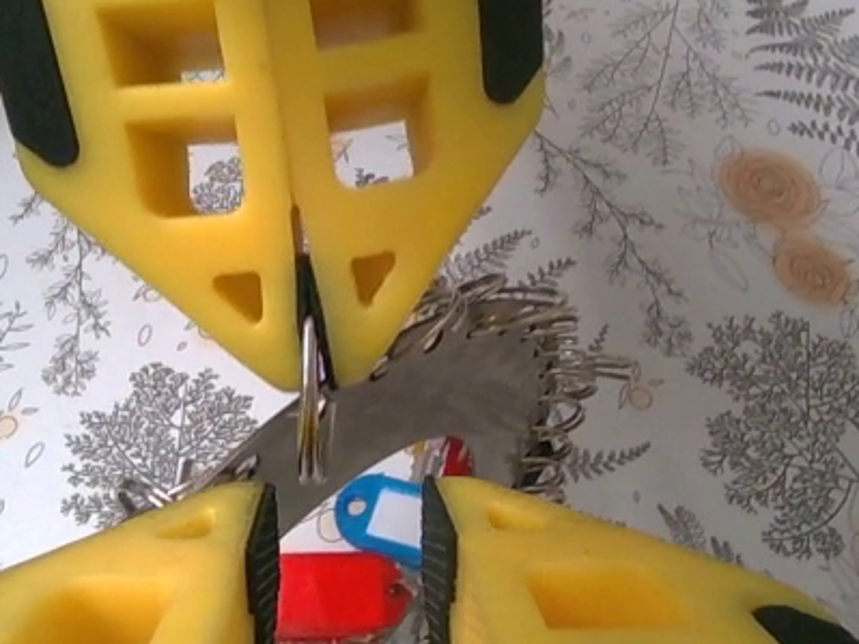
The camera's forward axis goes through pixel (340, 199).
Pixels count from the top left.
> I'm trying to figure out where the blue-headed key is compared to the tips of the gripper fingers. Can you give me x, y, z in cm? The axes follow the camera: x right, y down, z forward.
(0.7, 5.4, 15.0)
